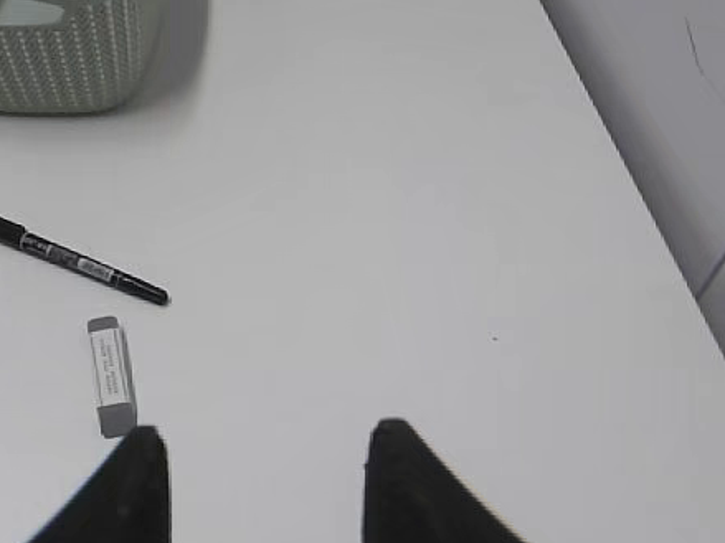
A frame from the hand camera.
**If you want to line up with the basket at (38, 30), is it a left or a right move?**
Going by the photo, left.

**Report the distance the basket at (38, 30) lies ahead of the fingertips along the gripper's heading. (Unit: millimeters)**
It's 395 millimeters.

